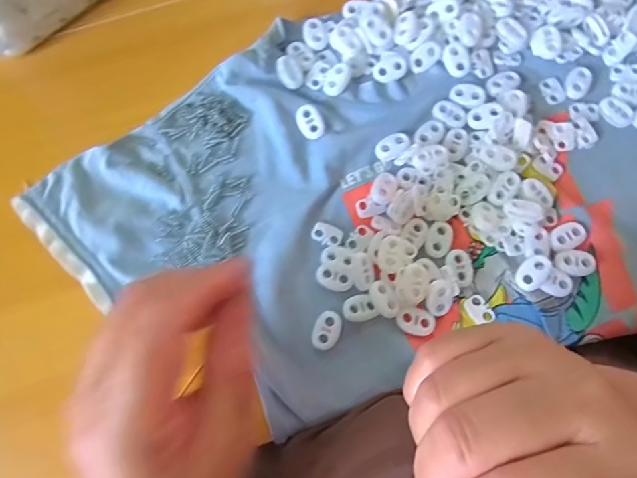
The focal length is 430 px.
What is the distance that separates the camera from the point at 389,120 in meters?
0.276

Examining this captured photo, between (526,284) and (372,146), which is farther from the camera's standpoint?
(372,146)

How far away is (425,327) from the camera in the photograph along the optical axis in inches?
9.76

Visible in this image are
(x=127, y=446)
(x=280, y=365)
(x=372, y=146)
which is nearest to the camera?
(x=127, y=446)

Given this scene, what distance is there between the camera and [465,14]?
283 millimetres

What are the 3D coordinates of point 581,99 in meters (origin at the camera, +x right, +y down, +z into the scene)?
(0.169, -0.090, 0.277)

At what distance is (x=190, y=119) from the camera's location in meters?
0.281

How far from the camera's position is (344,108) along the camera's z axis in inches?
11.07

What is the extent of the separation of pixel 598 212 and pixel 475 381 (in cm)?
17.8

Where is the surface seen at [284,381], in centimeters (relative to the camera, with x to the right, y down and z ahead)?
(-2.0, 8.1, 24.4)

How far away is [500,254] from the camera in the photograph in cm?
25.7

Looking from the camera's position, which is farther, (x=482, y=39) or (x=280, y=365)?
(x=482, y=39)

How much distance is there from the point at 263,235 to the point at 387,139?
0.098 meters

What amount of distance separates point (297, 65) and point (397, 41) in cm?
6.7

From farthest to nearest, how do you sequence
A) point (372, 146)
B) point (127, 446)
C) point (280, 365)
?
point (372, 146) → point (280, 365) → point (127, 446)

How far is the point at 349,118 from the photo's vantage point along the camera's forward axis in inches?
11.05

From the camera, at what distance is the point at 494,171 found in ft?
0.867

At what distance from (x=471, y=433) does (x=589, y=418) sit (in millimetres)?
35

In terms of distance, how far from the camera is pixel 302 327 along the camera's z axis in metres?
0.254

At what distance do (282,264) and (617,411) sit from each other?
17.6 centimetres

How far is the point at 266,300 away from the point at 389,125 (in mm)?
134

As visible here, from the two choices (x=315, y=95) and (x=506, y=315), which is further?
(x=315, y=95)

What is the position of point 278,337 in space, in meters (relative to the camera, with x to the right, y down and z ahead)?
(-0.024, 0.057, 0.251)
